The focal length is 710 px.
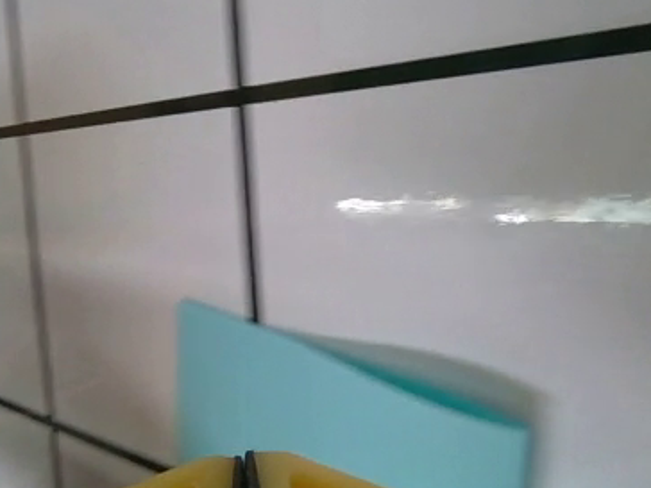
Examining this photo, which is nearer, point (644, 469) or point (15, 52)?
point (644, 469)

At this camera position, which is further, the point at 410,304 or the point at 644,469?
the point at 410,304

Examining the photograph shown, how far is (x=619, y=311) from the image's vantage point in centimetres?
11.7

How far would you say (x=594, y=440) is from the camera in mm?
122

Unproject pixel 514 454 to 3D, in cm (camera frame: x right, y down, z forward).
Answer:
(3.3, 3.7, 13.1)

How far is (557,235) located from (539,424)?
1.31 inches

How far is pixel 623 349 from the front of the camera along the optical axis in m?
0.117

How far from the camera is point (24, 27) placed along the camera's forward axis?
0.690 feet

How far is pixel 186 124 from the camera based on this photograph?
6.70 inches

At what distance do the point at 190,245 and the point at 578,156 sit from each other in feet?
0.313

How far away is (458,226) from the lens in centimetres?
13.1

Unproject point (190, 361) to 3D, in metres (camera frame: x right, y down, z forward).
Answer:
(-0.035, 0.031, 0.182)

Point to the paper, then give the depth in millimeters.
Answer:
(347, 428), 153 millimeters

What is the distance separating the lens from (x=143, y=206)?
18.5 cm

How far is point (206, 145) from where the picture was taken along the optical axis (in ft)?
0.549

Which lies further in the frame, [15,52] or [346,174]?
[15,52]

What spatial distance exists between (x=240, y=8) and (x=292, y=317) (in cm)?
7.0

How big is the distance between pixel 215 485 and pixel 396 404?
0.072 meters
